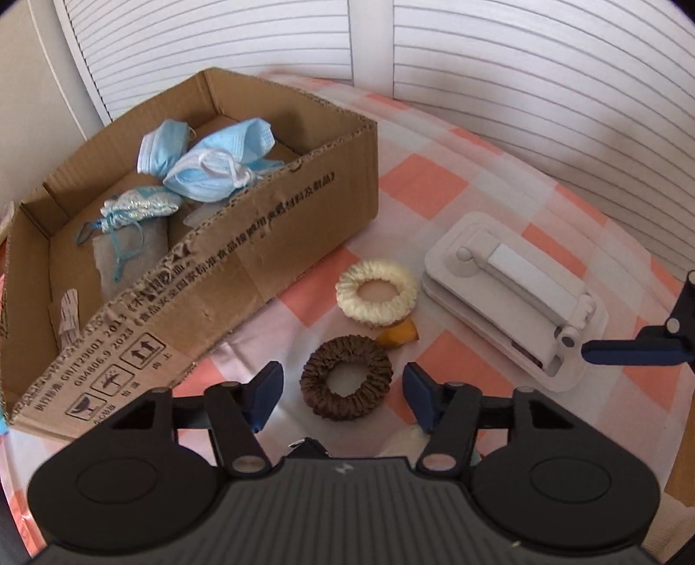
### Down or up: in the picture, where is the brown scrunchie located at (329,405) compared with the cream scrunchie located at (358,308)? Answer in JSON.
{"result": "down"}

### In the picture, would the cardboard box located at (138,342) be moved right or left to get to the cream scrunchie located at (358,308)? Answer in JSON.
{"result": "right"}

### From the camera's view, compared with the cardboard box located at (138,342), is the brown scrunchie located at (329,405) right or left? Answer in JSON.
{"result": "right"}

